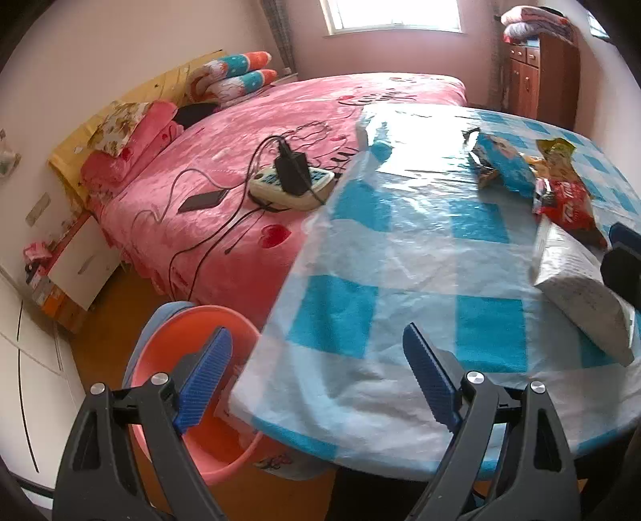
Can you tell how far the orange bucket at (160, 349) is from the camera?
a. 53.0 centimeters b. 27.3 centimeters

b

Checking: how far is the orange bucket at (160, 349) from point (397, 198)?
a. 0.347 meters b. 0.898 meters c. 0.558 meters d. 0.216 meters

a

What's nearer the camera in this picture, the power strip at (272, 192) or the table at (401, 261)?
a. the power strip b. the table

b

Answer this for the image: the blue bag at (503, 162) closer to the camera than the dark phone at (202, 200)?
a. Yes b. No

a

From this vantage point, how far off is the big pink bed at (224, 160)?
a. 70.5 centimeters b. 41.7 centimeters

a

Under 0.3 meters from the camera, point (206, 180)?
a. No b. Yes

a

